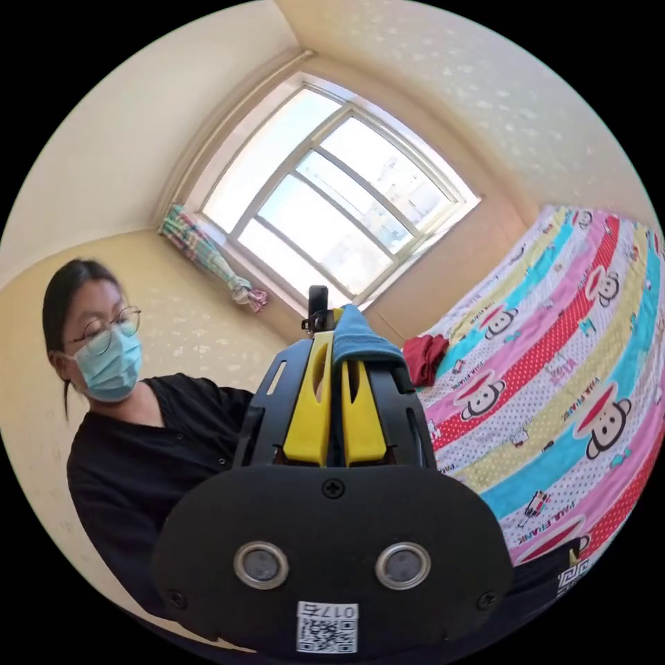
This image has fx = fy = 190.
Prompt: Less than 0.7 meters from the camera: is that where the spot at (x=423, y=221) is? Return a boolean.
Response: false

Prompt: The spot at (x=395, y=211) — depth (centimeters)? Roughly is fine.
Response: That's 135 centimeters.

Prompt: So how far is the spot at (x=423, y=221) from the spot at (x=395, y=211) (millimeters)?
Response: Roughly 257 millimeters.

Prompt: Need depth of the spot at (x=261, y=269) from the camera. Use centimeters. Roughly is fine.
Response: 173 centimeters from the camera.

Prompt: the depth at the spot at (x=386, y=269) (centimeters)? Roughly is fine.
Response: 150 centimeters.

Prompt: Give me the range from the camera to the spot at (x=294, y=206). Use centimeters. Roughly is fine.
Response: Maybe 149 centimeters.

